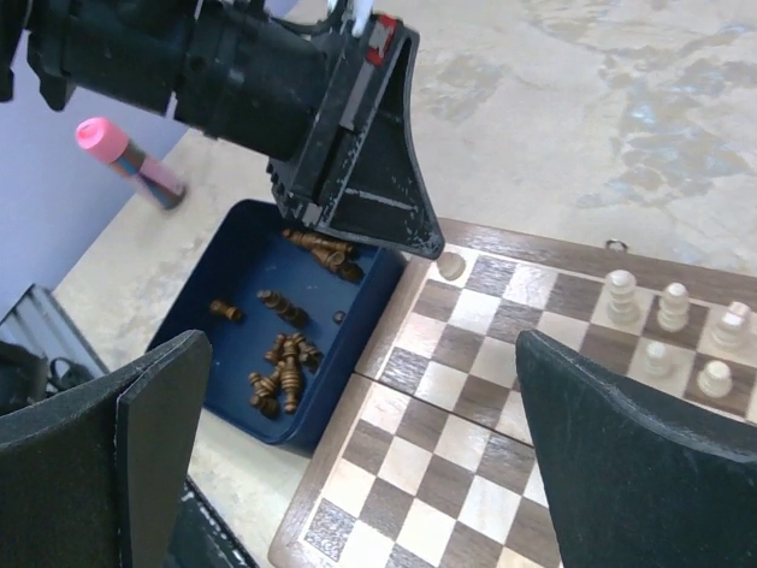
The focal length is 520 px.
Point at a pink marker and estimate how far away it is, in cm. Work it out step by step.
Location: (104, 140)
Edge pixels: (82, 123), (180, 200)
Size in pixels = sqrt((180 - 82)^2 + (200 - 123)^2) = 125 px
Real size ≈ 13.3 cm
Distance = focal length * real size / size in pixels = 520 * 13.3 / 125 = 55.3 cm
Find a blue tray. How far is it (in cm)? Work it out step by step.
Location: (249, 261)
Edge pixels: (221, 416), (304, 251)
Size in pixels = sqrt((304 - 221)^2 + (416 - 251)^2) = 185 px
Real size ≈ 17.0 cm
Distance = focal length * real size / size in pixels = 520 * 17.0 / 185 = 47.8 cm
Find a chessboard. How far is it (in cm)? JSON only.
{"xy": [419, 496], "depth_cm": 33.4}
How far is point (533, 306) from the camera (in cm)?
35.9
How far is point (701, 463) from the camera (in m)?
0.067
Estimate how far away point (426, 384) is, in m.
0.366
